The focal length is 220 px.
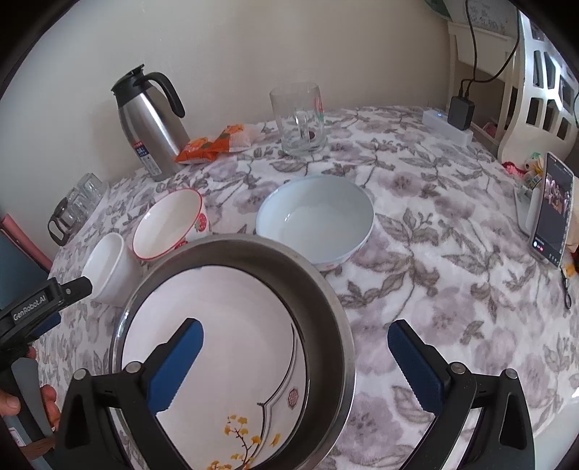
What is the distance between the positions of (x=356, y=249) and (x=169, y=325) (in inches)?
7.31

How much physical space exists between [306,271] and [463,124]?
0.429 metres

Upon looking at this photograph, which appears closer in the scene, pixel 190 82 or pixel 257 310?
pixel 257 310

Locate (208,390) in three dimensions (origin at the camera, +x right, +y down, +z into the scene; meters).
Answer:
(-0.071, 0.114, 0.151)

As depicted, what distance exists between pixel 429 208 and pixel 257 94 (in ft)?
1.513

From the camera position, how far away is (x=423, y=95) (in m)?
0.411

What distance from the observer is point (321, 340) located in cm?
14.0

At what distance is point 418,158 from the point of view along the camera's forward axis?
0.300 metres

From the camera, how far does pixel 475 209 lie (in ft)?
0.751

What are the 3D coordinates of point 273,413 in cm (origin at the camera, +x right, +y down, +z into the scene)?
(-1.4, 11.5, 13.1)

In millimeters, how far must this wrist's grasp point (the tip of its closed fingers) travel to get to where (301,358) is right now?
34

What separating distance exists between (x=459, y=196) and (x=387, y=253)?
6.33 inches

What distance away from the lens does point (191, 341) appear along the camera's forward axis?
90 mm

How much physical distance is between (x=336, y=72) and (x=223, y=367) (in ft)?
1.965

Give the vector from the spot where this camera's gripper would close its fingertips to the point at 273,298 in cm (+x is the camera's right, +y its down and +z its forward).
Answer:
(-1.6, -0.4, 3.4)

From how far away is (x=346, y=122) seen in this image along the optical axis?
400 mm

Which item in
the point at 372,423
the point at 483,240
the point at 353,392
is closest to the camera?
the point at 353,392

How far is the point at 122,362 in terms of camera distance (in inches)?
5.96

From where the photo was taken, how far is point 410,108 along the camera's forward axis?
41.3 centimetres

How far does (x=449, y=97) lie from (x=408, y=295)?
61.2cm

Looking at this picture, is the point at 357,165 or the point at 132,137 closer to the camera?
the point at 357,165

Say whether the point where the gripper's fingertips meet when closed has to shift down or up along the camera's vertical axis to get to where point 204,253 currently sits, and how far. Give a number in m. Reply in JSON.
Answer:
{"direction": "up", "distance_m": 0.038}

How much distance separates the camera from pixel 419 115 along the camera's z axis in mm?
387

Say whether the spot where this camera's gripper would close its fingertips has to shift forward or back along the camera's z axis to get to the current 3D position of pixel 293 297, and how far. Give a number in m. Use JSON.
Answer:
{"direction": "forward", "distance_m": 0.034}

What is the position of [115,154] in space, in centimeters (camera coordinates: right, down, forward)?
(-56.2, -31.7, 47.9)

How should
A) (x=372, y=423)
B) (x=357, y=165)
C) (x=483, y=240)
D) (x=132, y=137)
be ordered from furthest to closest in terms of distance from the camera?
(x=132, y=137) > (x=357, y=165) > (x=483, y=240) > (x=372, y=423)

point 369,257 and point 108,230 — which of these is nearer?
point 369,257
